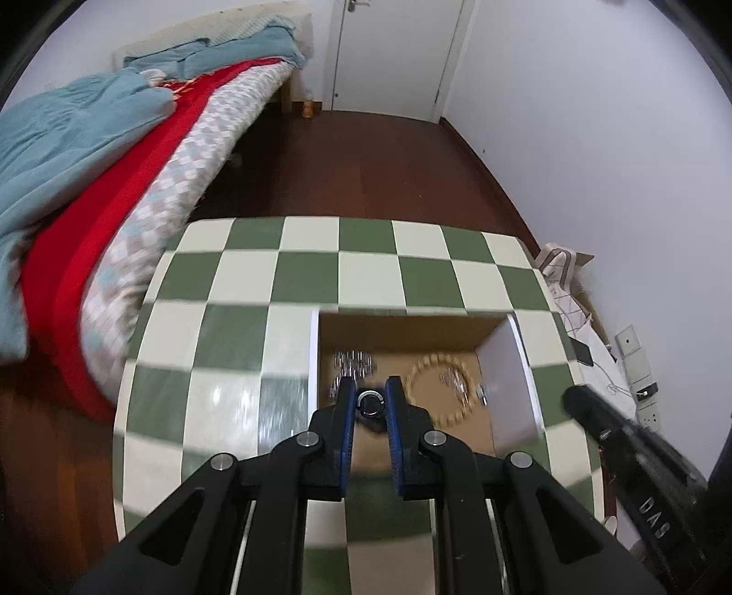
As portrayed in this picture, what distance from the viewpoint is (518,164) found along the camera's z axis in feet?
3.540

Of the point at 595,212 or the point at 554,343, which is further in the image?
the point at 595,212

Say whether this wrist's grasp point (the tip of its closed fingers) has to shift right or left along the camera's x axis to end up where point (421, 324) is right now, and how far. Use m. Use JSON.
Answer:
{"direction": "right", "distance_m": 0.045}

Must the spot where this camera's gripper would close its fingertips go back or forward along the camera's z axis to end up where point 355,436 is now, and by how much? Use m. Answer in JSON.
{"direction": "forward", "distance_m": 0.096}

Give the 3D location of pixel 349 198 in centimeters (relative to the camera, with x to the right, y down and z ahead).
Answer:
(-7.7, -46.3, 109.8)

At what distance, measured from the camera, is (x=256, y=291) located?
0.290 metres

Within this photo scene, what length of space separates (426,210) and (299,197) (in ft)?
1.758

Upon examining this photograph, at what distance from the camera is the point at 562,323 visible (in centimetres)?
33.4

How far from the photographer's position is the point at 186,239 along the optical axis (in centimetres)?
31.6

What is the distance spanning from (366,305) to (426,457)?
0.768 feet

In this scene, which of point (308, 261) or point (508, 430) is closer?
point (508, 430)

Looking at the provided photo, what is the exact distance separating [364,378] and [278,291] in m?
0.132

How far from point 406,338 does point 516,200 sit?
125.0 centimetres

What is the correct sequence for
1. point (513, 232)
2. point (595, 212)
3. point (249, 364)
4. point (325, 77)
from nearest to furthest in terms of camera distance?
point (249, 364) → point (595, 212) → point (513, 232) → point (325, 77)

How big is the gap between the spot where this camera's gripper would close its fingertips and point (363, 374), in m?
0.127

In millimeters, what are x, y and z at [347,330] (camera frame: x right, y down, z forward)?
(-17, 17, 233)

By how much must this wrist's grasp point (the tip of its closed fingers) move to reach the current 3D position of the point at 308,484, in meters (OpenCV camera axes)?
(-0.016, 0.012, -0.067)

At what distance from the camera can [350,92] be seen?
5.202 ft

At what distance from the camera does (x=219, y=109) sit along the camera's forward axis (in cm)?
55.5

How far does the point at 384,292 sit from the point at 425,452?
0.249 metres

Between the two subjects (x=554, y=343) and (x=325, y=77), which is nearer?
(x=554, y=343)

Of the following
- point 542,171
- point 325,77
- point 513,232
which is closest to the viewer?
point 542,171

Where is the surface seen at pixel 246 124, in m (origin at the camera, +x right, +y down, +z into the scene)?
(-0.361, -0.552, 0.641)

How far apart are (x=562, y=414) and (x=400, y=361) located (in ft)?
0.700

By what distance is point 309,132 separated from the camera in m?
1.435

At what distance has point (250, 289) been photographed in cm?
29.0

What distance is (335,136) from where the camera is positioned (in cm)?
143.1
